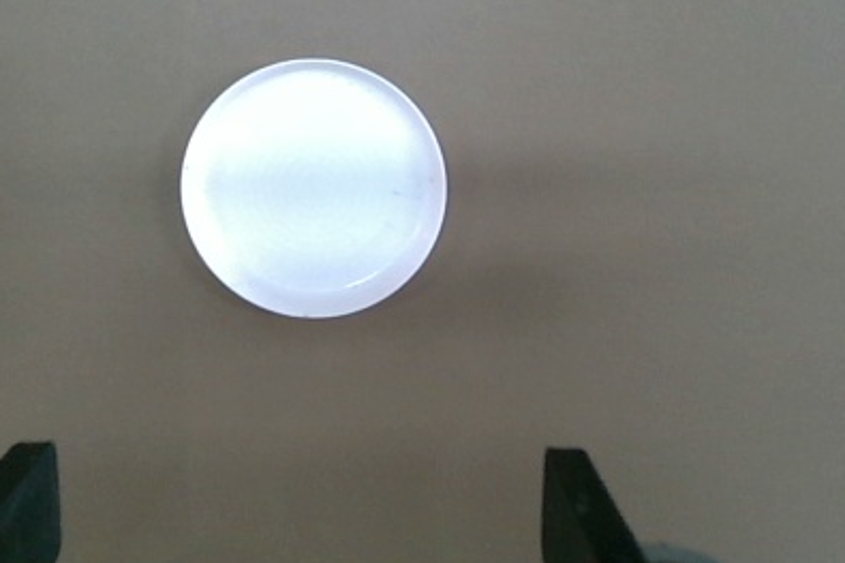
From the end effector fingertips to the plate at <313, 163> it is 434mm.
